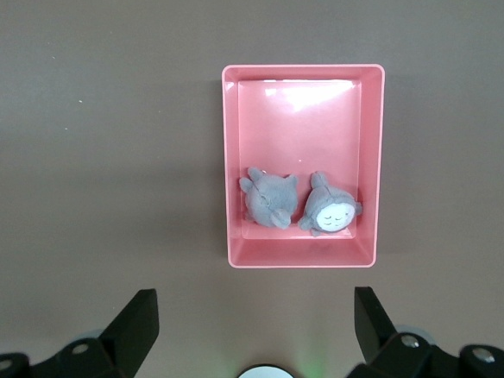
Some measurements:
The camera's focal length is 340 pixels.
From where the picture was taken, the grey plush toy near <271, 194> is about 22.1 inches away.
